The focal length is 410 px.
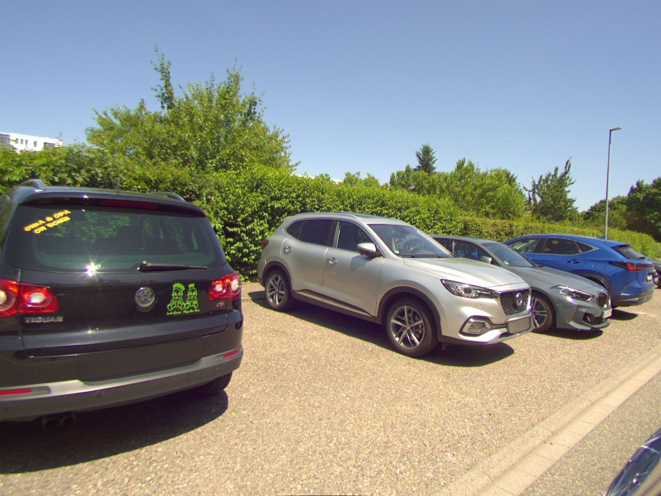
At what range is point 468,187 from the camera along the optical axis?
1741cm

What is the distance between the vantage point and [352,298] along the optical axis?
5.62 m

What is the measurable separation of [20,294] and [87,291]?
0.33 metres

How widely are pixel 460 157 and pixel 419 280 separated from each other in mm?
14695

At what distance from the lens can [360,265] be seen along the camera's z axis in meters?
5.51

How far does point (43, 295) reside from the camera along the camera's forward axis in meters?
2.20

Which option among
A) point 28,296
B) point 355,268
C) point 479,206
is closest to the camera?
point 28,296

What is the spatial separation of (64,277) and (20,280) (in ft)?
0.67

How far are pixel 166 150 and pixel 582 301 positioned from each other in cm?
908

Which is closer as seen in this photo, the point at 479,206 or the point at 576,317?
the point at 576,317

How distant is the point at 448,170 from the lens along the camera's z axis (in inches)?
797

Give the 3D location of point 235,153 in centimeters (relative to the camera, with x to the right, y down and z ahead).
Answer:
(-236, -225, 1013)

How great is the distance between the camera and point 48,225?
2363 millimetres

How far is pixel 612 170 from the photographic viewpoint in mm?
25862

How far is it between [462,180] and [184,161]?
12.9 m

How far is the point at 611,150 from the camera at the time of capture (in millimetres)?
25997

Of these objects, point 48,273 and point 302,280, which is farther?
point 302,280

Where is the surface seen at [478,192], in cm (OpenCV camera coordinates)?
(642, -229, 1782)

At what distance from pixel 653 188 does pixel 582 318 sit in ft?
268

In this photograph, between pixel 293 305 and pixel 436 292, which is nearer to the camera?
pixel 436 292

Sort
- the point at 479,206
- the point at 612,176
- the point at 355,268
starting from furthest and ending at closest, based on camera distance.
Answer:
1. the point at 612,176
2. the point at 479,206
3. the point at 355,268

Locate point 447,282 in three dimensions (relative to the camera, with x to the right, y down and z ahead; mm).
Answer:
(1337, 378, 4724)

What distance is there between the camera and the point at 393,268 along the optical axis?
511cm
